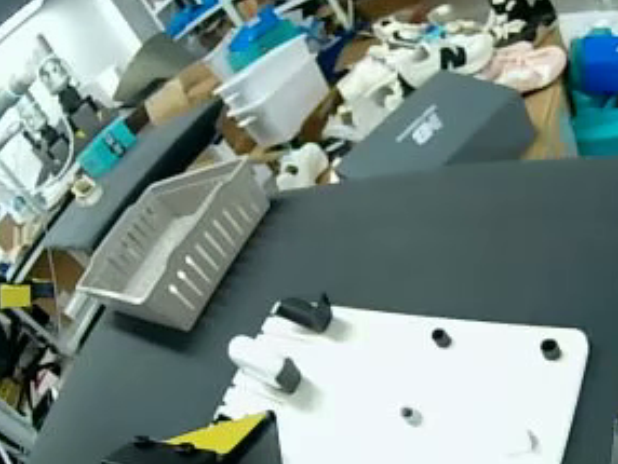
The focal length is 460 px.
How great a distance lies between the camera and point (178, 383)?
19.28 inches

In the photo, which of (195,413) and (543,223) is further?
(195,413)

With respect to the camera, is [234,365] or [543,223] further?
[234,365]

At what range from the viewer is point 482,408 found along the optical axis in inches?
9.87

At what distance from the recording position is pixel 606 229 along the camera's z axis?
289 mm

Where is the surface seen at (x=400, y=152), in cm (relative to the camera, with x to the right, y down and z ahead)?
(15.8, -14.2, 78.3)

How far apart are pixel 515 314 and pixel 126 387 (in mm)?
502

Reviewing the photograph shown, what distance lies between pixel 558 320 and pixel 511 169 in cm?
18.5

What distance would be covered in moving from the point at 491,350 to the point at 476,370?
0.67 inches

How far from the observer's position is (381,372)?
32.1cm

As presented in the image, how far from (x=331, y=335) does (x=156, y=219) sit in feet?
1.91

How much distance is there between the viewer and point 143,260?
0.83 metres

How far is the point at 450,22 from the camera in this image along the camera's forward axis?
1.28m

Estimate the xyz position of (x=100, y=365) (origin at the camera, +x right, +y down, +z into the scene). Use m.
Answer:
(-0.347, 0.200, 0.658)

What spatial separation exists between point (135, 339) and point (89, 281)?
0.20 m

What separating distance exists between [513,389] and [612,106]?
3.827ft

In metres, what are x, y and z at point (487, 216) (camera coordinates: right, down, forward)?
(0.155, -0.014, 0.376)

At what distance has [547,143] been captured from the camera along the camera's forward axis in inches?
32.14

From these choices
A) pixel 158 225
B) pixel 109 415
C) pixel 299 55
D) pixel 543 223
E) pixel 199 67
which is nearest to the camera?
pixel 543 223

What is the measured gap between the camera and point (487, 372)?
266mm

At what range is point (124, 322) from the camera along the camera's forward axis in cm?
70.4

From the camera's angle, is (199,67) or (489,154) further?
(199,67)

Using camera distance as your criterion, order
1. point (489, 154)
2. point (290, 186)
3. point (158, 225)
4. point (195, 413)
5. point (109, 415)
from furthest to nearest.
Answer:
point (290, 186), point (158, 225), point (489, 154), point (109, 415), point (195, 413)
